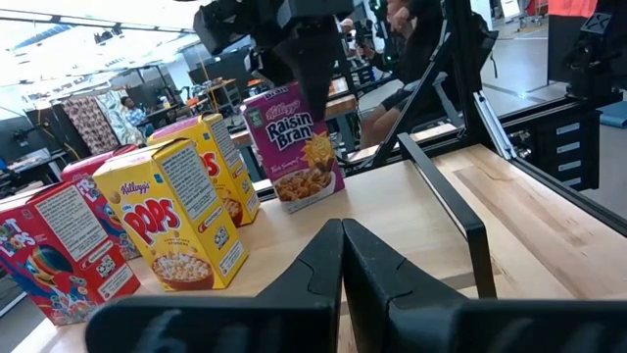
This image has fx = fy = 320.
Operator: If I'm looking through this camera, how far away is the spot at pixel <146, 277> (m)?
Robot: It's 0.329 m away.
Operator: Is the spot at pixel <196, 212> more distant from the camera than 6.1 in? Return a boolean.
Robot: True
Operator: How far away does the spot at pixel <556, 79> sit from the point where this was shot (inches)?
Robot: That's 125.9 in.
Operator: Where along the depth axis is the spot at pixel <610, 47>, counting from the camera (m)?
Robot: The camera is 0.628 m from the spot at pixel <610, 47>.
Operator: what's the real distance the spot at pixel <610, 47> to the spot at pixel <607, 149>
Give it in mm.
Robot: Close to 2016 mm.
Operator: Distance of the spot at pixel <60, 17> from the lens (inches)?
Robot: It's about 155.0 in away.
